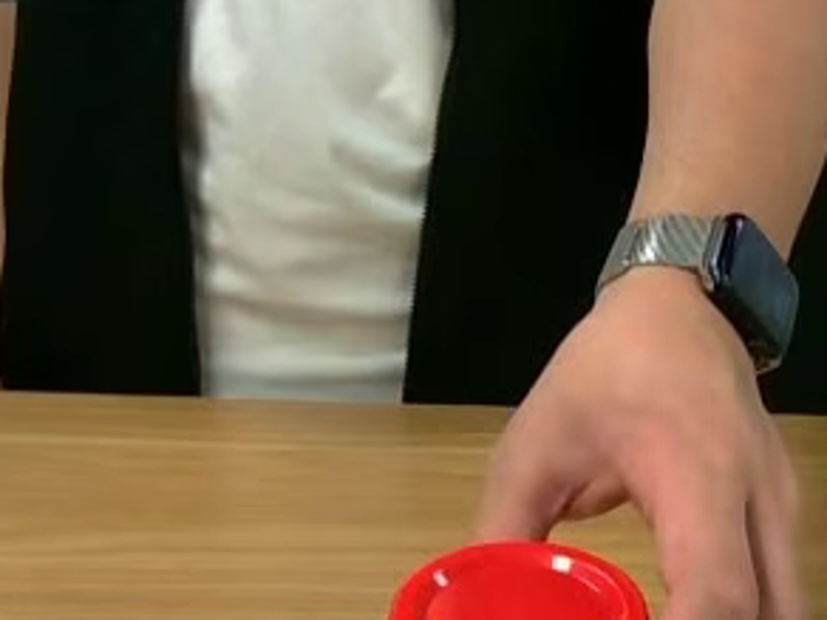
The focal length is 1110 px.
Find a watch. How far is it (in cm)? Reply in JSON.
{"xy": [743, 273], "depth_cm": 33.9}
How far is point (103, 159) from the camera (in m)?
0.629
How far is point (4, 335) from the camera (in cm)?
69.3
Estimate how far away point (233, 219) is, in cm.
64.4
